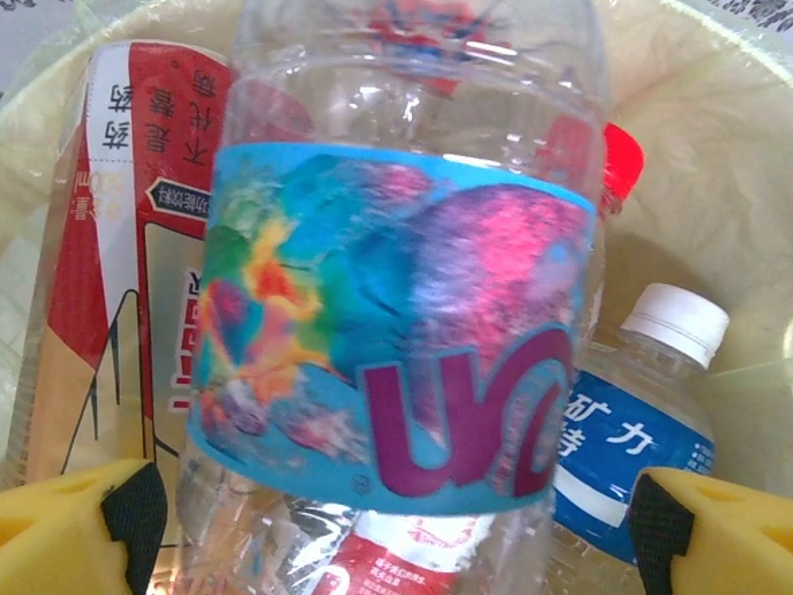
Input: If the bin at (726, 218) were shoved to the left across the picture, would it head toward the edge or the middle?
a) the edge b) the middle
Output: b
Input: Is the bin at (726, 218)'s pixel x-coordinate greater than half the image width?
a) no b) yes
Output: b
